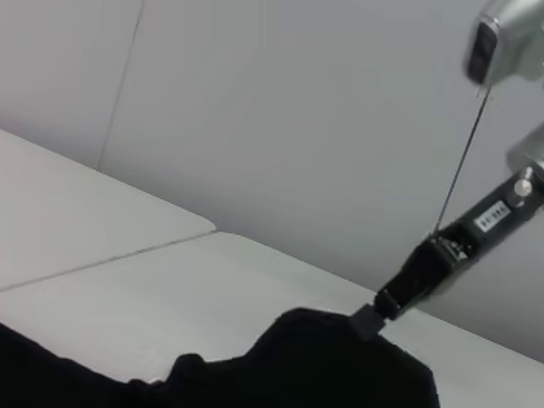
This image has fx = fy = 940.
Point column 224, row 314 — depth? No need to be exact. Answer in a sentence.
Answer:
Point column 224, row 314 appears at a camera distance of 28 inches.
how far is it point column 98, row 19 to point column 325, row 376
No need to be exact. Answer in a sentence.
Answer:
Point column 98, row 19 and point column 325, row 376 are 21 inches apart.
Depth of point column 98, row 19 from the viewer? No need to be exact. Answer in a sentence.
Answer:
Seen from the camera, point column 98, row 19 lies at a depth of 38 inches.
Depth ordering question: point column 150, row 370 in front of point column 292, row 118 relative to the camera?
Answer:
Yes.
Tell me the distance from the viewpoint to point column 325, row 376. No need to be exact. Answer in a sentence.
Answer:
The image puts point column 325, row 376 at a depth of 22 inches.
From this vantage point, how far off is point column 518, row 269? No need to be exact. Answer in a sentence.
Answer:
Looking through the camera, point column 518, row 269 is about 34 inches away.
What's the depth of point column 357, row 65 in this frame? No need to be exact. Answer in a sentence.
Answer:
Seen from the camera, point column 357, row 65 lies at a depth of 35 inches.
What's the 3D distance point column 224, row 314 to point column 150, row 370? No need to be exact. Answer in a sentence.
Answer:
The real-world distance between point column 224, row 314 and point column 150, row 370 is approximately 5 inches.
